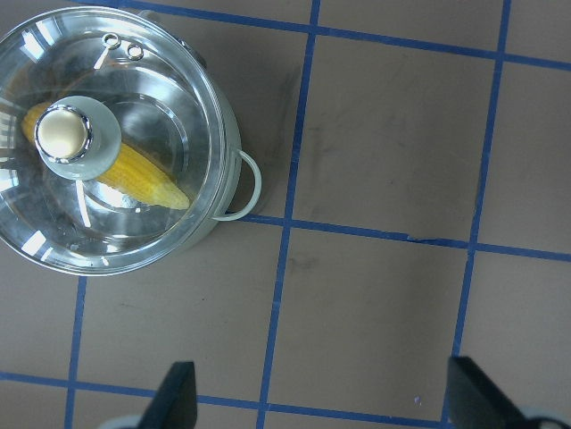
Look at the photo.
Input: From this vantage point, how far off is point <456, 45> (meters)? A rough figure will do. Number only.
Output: 0.51
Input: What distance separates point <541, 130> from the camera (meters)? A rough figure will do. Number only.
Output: 0.52
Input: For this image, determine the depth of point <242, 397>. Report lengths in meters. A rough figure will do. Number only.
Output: 0.53
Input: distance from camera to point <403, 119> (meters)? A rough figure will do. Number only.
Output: 0.51
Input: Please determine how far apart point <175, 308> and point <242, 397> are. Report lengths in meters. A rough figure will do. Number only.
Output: 0.14
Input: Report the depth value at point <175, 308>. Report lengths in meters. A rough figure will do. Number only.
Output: 0.52
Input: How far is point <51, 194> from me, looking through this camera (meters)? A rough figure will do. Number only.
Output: 0.42
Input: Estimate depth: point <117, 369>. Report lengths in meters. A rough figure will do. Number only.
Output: 0.52
